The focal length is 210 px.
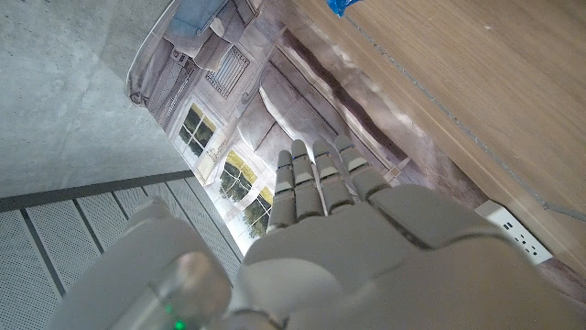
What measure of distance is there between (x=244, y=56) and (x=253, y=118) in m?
0.274

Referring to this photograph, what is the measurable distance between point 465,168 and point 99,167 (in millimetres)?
1877

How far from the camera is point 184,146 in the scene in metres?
1.036

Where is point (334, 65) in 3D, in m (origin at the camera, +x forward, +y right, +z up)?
(0.691, 0.155, 0.322)

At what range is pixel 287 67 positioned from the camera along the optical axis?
0.719 meters

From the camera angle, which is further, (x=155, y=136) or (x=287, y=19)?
(x=155, y=136)

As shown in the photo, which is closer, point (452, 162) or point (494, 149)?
point (494, 149)

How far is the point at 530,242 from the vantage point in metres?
0.497

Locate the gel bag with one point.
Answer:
[341, 6]

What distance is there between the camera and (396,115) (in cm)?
64.5

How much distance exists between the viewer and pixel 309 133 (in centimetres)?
70.0

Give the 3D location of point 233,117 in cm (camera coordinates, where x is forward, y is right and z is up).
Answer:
(90.3, -24.0, 21.0)

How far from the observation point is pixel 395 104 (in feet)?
2.074

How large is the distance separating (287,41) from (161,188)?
1.618 meters

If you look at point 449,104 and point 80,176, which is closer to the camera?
point 449,104

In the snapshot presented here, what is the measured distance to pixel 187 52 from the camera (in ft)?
3.174

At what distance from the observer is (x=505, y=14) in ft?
0.509

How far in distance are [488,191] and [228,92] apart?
0.933 meters
